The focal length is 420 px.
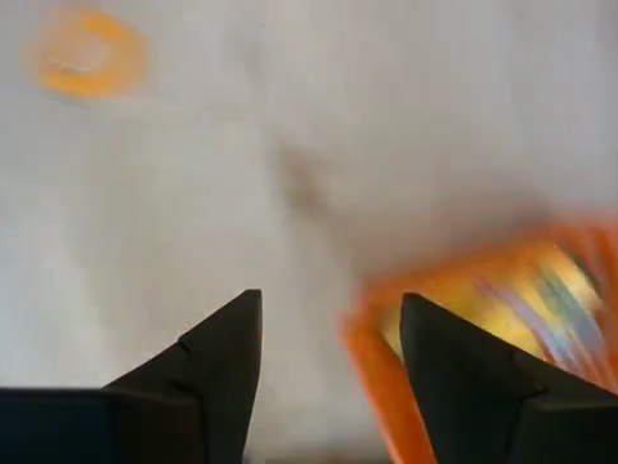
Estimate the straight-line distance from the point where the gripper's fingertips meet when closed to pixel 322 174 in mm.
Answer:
163

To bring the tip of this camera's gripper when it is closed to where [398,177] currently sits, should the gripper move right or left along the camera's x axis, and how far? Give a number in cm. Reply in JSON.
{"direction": "right", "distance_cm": 5.1}

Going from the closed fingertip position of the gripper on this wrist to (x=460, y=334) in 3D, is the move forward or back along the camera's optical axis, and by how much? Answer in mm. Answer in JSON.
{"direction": "back", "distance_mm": 28}

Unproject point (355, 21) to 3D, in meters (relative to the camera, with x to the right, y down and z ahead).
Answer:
(0.027, -0.123, 0.247)

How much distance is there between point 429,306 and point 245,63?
0.669 ft

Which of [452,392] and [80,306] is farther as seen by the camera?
[80,306]

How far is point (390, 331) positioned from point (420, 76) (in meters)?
0.156

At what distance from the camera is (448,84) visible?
254 millimetres

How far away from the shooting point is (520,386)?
0.204 ft

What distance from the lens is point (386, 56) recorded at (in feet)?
0.821

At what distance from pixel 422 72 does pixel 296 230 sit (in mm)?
121

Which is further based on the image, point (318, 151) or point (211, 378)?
point (318, 151)

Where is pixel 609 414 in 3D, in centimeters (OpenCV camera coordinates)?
(3.2, 2.0, 4.6)

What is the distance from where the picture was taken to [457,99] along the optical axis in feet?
0.838

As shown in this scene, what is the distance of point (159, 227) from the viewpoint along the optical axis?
10.52 inches

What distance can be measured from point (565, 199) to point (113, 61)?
0.954 feet

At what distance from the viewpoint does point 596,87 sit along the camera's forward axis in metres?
0.255

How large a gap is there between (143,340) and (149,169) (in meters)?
0.118

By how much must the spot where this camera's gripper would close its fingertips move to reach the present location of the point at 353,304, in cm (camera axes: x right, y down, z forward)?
(2.4, 2.7, 16.8)

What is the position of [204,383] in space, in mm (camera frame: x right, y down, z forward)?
(-15, 22, 60)

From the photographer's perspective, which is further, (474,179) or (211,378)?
(474,179)

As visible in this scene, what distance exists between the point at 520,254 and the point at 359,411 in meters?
0.150

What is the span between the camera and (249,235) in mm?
269

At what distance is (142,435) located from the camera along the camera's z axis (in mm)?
39

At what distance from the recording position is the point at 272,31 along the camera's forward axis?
0.247m
